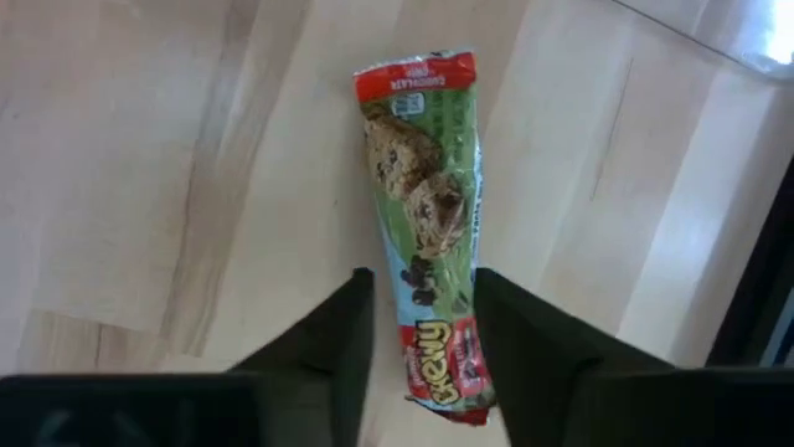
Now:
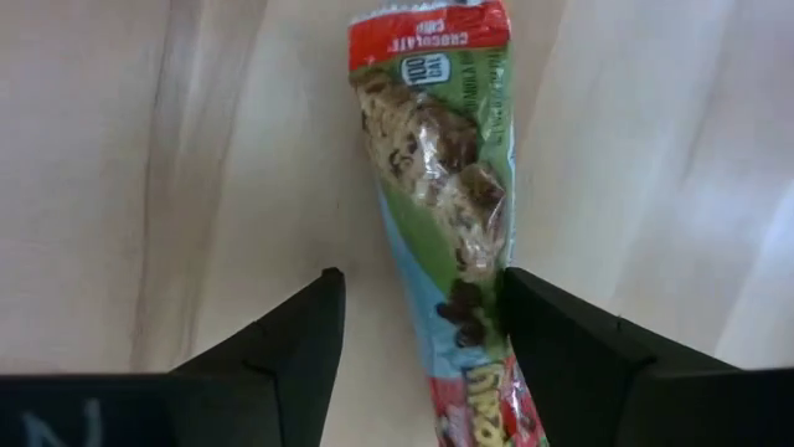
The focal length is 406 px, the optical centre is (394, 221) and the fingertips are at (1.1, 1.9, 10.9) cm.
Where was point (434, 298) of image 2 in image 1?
[401, 268]
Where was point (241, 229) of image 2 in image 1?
[259, 217]
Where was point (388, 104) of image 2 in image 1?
[381, 128]
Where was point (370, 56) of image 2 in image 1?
[375, 93]
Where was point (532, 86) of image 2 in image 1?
[484, 122]
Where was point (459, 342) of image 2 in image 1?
[415, 300]
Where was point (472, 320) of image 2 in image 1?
[425, 286]
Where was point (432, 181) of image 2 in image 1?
[405, 184]
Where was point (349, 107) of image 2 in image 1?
[352, 128]
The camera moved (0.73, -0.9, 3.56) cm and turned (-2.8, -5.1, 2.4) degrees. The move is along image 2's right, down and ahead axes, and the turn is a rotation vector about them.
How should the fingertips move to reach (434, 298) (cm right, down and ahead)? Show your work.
In image 1: (401, 268)
Lens distortion: small
Corrected for the turn = (401, 268) rotated by (2.8, 5.1, -2.4) degrees = (439, 247)
Parallax in y = 247 − 298 = -51 px
Pixels from centre = 247 − 221 = 26 px
Depth = (focal length × move down − pixels from centre × move ahead) / parallax = (406 × (-0.9) − 26 × 3.56) / (-51) = (-365.4 − 92.56) / (-51) = -457.96 / (-51) = 9.0 cm
Right of the camera = (x − centre x) × depth / focal length = (434 − 394) × 9.0 / 406 = 0.9 cm
Down from the camera = (y − centre y) × depth / focal length = (298 − 221) × 9.0 / 406 = 1.7 cm
From the fingertips = (right, down, depth) − fingertips = (0.9, 1.7, 9.0) − (1.1, 1.9, 10.9) = (-0.2, -0.2, -1.9) cm
Would closing now pinch that exact spot? yes
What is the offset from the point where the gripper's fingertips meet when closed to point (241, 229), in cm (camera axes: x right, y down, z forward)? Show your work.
In image 1: (259, 217)
Lens distortion: small
Corrected for the turn = (259, 217) rotated by (2.8, 5.1, -2.4) degrees = (297, 202)
Parallax in x = 297 − 241 = 56 px
Pixels from centre = 297 − 394 = -97 px
Depth = (focal length × move right − pixels from centre × move ahead) / parallax = (406 × 0.73 − (-97) × 3.56) / 56 = (296.38 − (-345.32)) / 56 = 641.7 / 56 = 11.5 cm
Right of the camera = (x − centre x) × depth / focal length = (241 − 394) × 11.5 / 406 = -4.3 cm
Down from the camera = (y − centre y) × depth / focal length = (229 − 221) × 11.5 / 406 = 0.2 cm
From the fingertips = (right, down, depth) − fingertips = (-4.3, 0.2, 11.5) − (1.1, 1.9, 10.9) = (-5.4, -1.7, 0.6) cm
Would closing now pinch that exact spot? no
